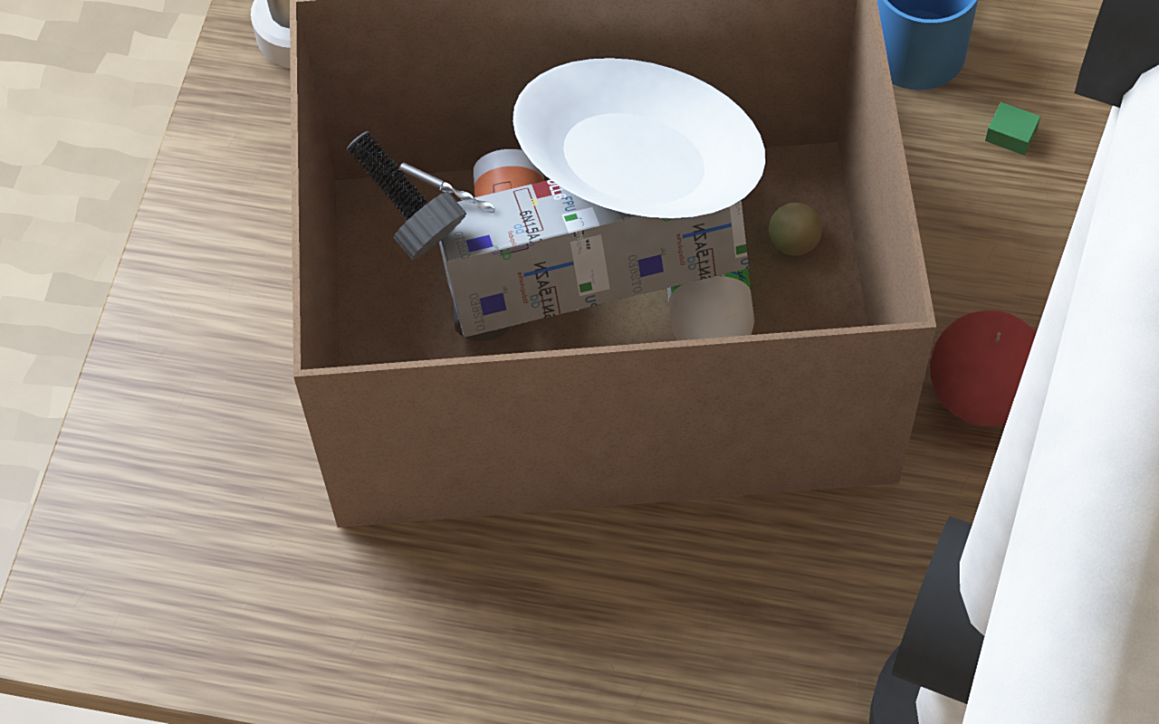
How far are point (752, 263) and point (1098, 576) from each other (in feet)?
2.683

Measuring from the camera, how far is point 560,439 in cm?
142.3

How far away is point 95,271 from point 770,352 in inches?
50.08

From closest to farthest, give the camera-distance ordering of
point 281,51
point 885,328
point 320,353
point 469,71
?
1. point 885,328
2. point 320,353
3. point 469,71
4. point 281,51

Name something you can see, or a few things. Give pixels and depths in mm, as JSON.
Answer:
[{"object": "ball", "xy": [795, 229], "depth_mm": 1582}, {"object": "box", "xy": [575, 254], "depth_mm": 1449}]

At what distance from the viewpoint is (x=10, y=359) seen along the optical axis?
2366mm

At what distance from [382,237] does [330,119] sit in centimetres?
10.1

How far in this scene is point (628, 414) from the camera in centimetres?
140.0

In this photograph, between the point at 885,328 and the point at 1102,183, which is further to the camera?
the point at 885,328

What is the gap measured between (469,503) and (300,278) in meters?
0.227

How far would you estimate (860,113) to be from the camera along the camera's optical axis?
5.042 feet

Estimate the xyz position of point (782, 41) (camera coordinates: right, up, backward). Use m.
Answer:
(0.147, 0.232, -1.548)

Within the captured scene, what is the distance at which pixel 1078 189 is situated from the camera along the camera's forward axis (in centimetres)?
164.0

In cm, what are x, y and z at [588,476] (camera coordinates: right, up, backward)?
(0.6, -7.9, -147.4)

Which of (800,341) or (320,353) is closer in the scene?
(800,341)

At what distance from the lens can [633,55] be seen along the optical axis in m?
1.549

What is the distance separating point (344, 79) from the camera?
1.548m

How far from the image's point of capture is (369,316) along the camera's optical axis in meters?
1.596
